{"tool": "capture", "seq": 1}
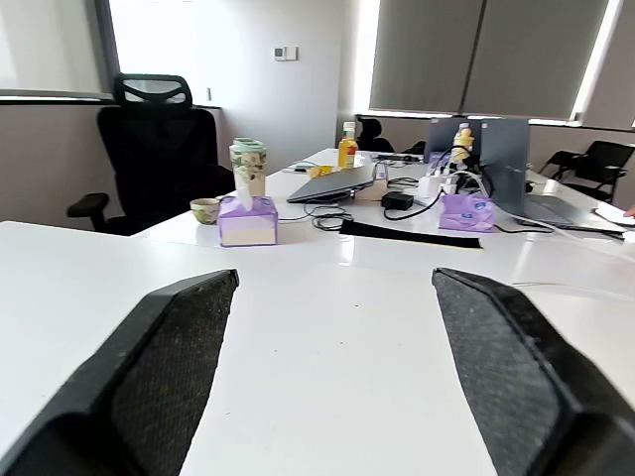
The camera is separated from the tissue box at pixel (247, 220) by 0.519 meters.
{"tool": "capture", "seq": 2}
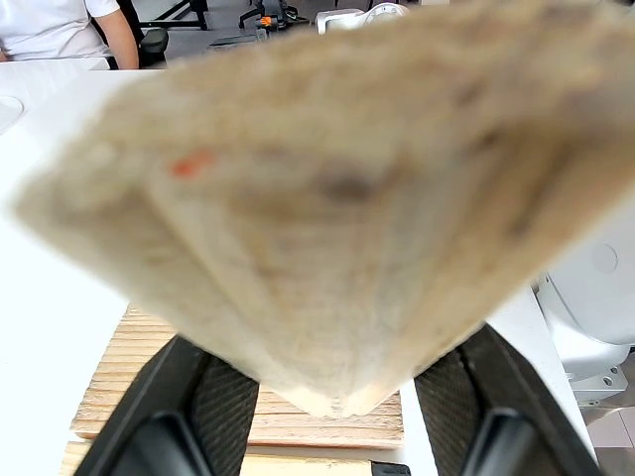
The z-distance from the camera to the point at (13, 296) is 0.305 meters.
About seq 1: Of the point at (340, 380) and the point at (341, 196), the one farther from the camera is the point at (341, 196).
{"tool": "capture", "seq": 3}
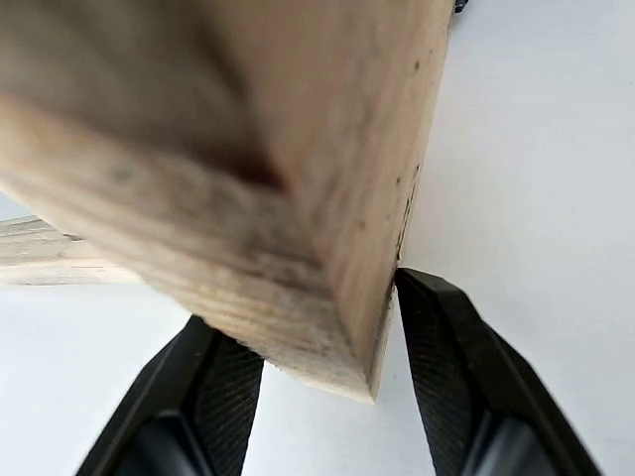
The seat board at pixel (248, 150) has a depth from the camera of 0.037 meters.
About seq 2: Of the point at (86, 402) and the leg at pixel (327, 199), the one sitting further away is the point at (86, 402).
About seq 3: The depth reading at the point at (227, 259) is 0.051 meters.
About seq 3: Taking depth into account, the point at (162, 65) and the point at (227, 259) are 0.028 meters apart.
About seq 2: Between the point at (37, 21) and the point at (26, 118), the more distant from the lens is the point at (37, 21).
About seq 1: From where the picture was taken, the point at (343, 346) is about 0.317 meters away.
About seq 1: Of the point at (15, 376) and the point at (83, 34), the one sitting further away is the point at (83, 34).
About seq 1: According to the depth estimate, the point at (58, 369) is 0.269 meters from the camera.
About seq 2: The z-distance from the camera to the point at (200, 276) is 0.050 meters.
